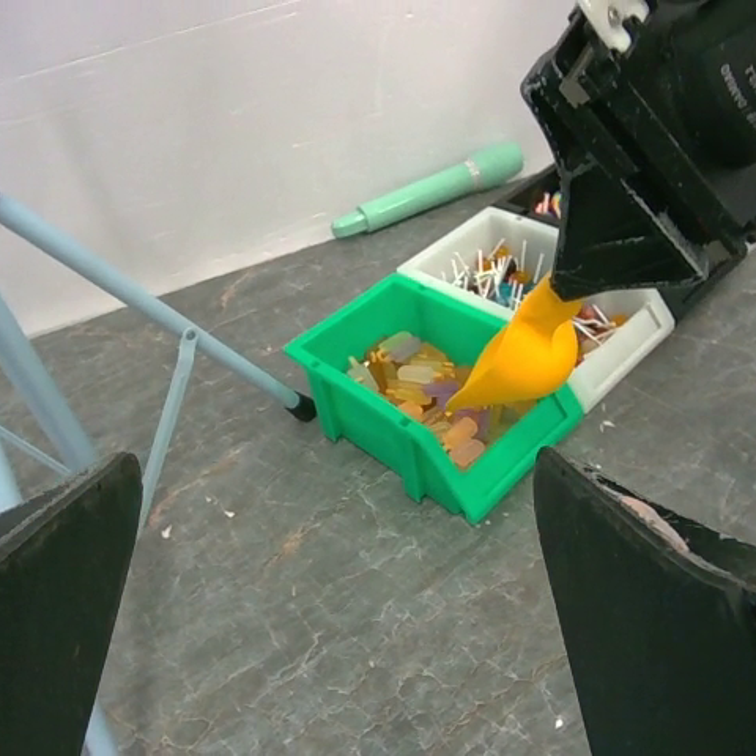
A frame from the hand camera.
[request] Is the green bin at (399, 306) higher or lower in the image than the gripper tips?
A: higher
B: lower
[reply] A
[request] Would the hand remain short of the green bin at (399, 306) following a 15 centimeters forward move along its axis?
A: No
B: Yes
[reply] B
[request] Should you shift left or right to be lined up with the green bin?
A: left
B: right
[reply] B
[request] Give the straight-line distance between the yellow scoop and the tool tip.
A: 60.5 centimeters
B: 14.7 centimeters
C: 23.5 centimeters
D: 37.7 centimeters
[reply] C
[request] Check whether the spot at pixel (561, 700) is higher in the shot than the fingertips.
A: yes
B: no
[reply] B
